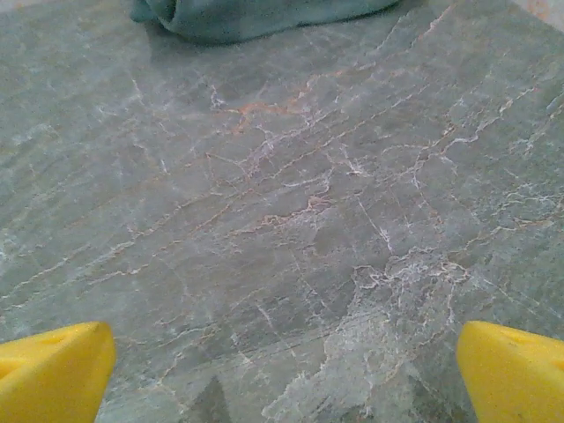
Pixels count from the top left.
The distance from the camera to the spot at (441,283) is 139 millimetres.
The nearer to the camera, of the spot at (125,168) and the spot at (345,277), is the spot at (345,277).
The depth of the spot at (380,383) is 122 millimetres.
From where the picture was taken, the spot at (46,25) is about 312 millimetres away.
distance from the spot at (125,168) to the spot at (441,283) is roughly 174 millimetres
